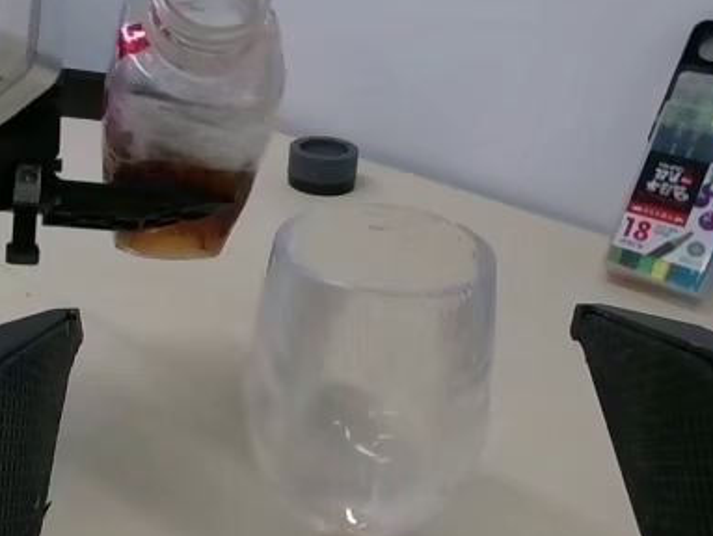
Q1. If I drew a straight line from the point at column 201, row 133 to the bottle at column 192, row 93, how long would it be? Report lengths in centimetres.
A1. Just about 1.8 cm.

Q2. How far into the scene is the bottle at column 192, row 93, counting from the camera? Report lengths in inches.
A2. 9.1 in from the camera.

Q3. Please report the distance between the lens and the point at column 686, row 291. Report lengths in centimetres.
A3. 54.9 cm.

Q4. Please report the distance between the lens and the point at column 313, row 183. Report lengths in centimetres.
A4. Somewhere near 64.5 cm.

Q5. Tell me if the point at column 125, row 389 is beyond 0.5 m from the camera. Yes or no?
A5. no

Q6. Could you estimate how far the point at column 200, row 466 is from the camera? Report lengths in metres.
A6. It's 0.345 m away.

